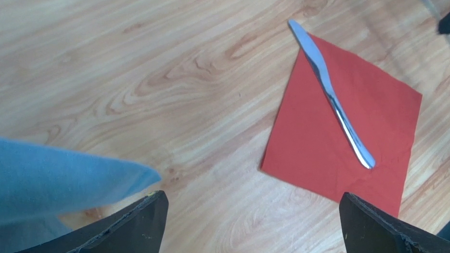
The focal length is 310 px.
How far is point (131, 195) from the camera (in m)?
0.338
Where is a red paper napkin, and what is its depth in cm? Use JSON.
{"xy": [311, 160], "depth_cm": 39.9}
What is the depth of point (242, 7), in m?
0.403
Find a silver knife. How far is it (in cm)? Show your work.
Location: (309, 47)
Edges: (296, 22), (371, 168)
Apparent size = √((371 - 296)² + (168 - 22)²) = 164 px
Real size ≈ 22.1 cm
Depth = focal length × real size / apparent size = 310 × 22.1 / 164 = 41.8 cm
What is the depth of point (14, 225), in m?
0.305
